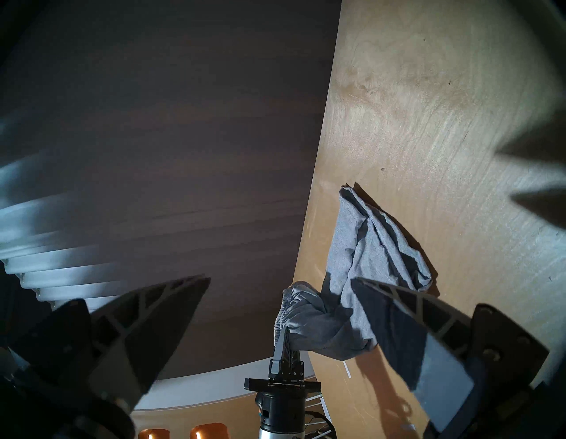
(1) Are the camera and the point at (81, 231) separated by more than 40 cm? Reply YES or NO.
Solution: YES
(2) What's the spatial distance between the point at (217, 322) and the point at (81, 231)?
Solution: 152.5 cm
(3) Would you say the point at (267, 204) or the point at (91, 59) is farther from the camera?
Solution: the point at (267, 204)
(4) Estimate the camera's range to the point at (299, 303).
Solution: 41.3 cm
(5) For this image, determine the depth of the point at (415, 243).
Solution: 24.4 cm
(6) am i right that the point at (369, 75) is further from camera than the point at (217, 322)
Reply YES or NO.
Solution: NO
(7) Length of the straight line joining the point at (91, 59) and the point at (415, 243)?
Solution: 103.7 cm
